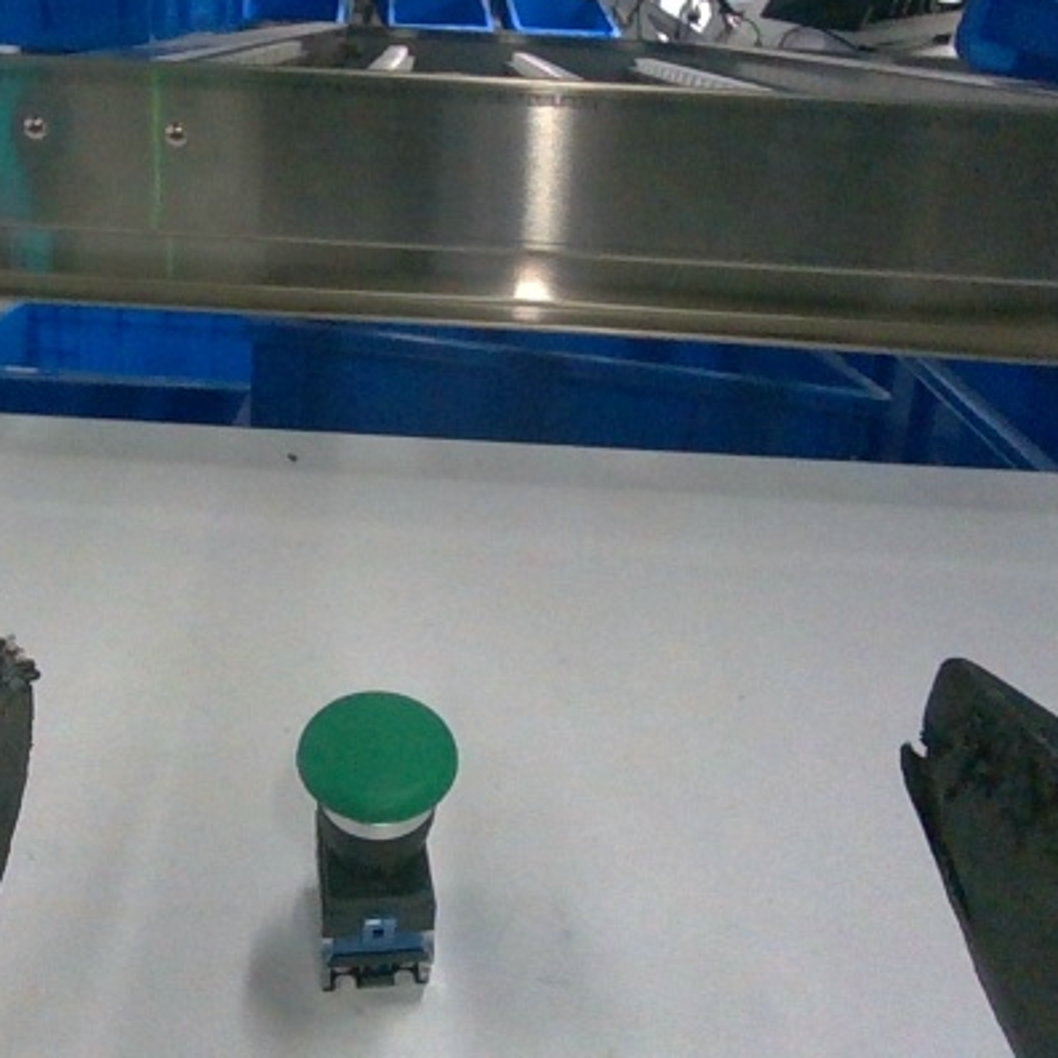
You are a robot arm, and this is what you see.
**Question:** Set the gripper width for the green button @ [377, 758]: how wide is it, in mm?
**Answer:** Roughly 37 millimetres.

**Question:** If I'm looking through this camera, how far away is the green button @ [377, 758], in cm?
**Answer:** Roughly 24.7 centimetres.

